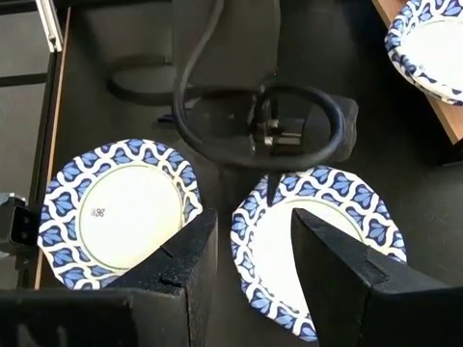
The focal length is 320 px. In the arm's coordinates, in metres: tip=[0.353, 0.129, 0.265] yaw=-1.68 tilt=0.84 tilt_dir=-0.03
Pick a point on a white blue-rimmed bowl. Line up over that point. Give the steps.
White blue-rimmed bowl: at (324, 187)
Going straight down, the gripper lands at: (263, 296)
Gap right in the image ~ 0.080 m
Gap up in the image ~ 0.125 m
Image right, in the arm's axes = (cos(yaw), sin(yaw)) = (cos(-1.68), sin(-1.68)) = (-0.109, -0.994)
Image up, in the arm's axes = (-sin(yaw), cos(yaw)) = (0.994, -0.109)
Move = gap right * image right + gap up * image up = 0.080 * (-0.109, -0.994) + 0.125 * (0.994, -0.109) = (0.116, -0.093) m
New position = tip + move = (0.353, 0.129) + (0.116, -0.093) = (0.469, 0.036) m
Distance to move = sqrt(0.116**2 + (-0.093)**2) = 0.149 m
Lined up before moving (within 0.02 m)? 0.149 >= 0.02, so no
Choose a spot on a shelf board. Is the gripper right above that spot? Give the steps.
Shelf board: at (459, 119)
Going straight down, the gripper lands at: (263, 296)
Gap right in the image ~ 0.257 m
Gap up in the image ~ 0.208 m
Image right, in the arm's axes = (cos(yaw), sin(yaw)) = (cos(-1.68), sin(-1.68)) = (-0.109, -0.994)
Image up, in the arm's axes = (-sin(yaw), cos(yaw)) = (0.994, -0.109)
Move = gap right * image right + gap up * image up = 0.257 * (-0.109, -0.994) + 0.208 * (0.994, -0.109) = (0.179, -0.278) m
New position = tip + move = (0.353, 0.129) + (0.179, -0.278) = (0.532, -0.149) m
Distance to move = sqrt(0.179**2 + (-0.278)**2) = 0.331 m
Lined up (within 0.02 m)? 0.331 >= 0.02, so no
